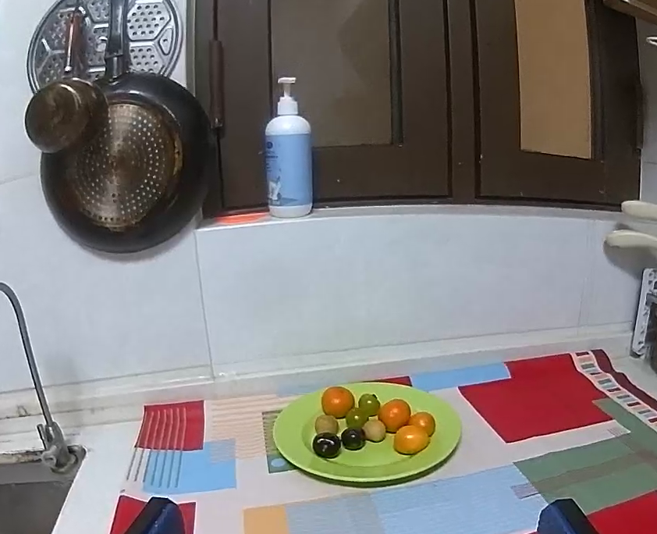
I'd like to know the distance between the round green plate at pixel (367, 468) and the surface at (9, 268). Reply in plain English.
Answer: I get 53.4 cm.
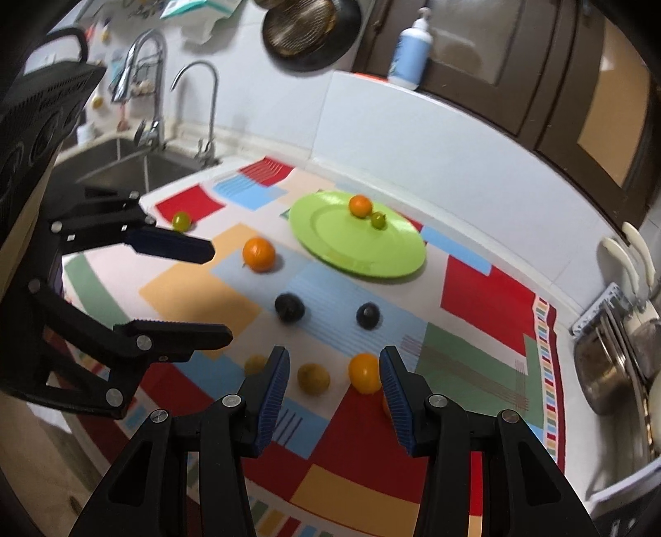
I'd like to know the distance between the green fruit at pixel (378, 220) and the green plate at pixel (359, 256). Reply in plain English.
Answer: I get 9.4 cm.
